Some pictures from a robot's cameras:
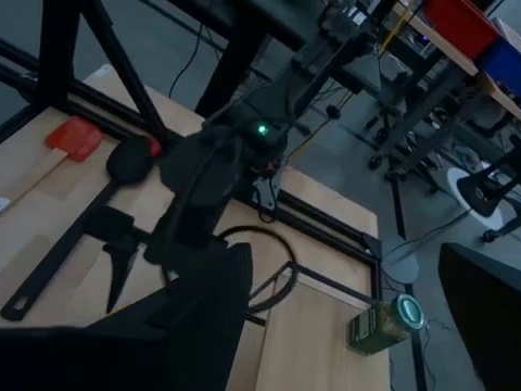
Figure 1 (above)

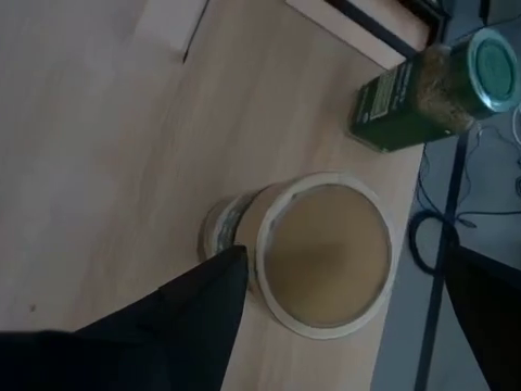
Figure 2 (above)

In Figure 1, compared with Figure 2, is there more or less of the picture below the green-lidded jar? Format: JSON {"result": "less"}
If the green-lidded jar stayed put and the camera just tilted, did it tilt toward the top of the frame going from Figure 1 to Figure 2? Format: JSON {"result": "no"}
